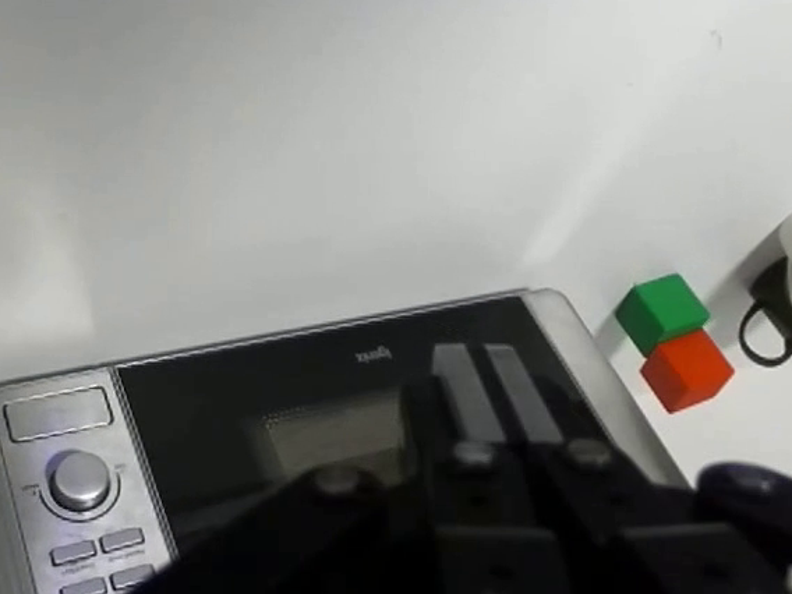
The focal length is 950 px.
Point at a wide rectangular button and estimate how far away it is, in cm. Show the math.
Location: (62, 412)
Endpoints: (7, 423), (108, 404)
Apparent size = √((108 - 7)² + (423 - 404)²) = 103 px
Real size ≈ 5.9 cm
Distance from the camera = focal length · real size / apparent size = 950 · 5.9 / 103 = 54.4 cm
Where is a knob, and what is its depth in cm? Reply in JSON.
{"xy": [74, 471], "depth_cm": 52.9}
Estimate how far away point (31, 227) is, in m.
0.48
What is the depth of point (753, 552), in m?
0.10
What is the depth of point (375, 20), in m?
0.46
